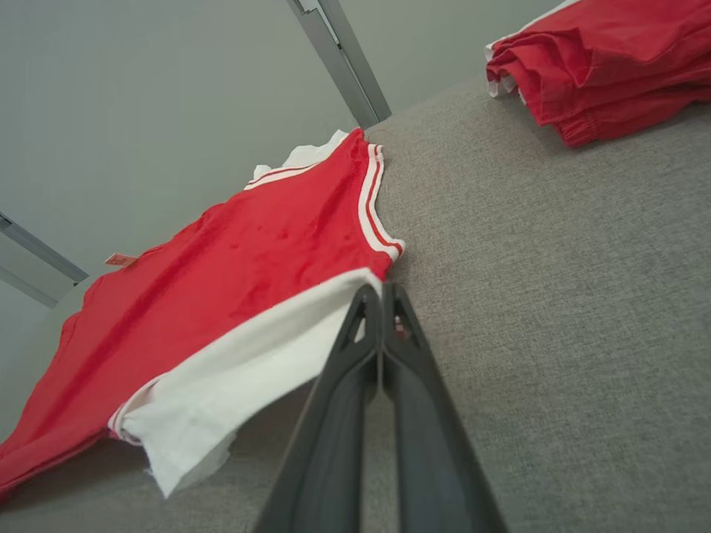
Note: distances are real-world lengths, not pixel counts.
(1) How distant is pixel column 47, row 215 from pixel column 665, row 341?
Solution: 1222 mm.
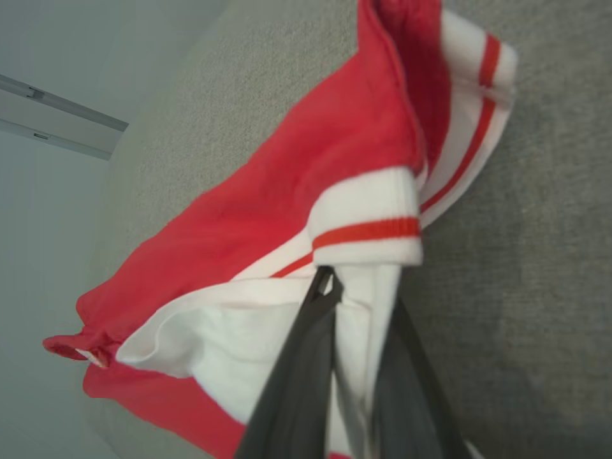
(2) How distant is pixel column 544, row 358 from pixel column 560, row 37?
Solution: 99 mm.
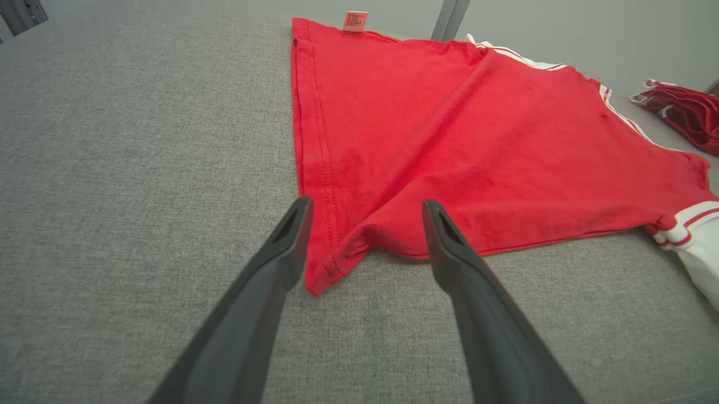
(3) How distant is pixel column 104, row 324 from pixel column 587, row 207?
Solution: 289 mm.
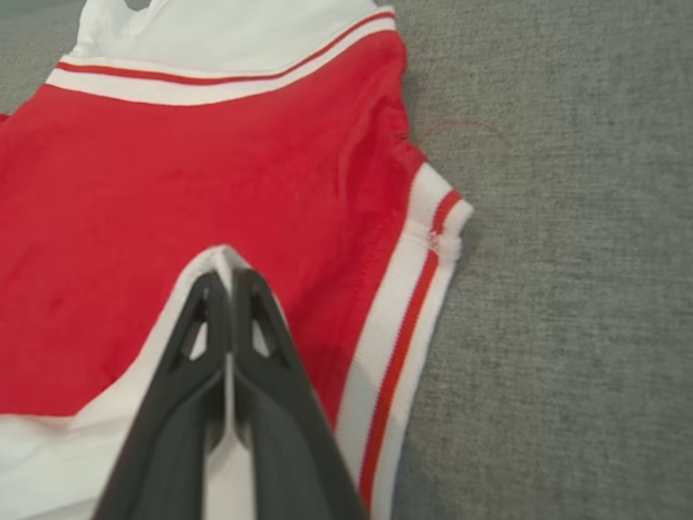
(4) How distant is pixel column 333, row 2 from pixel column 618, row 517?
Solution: 184 mm.
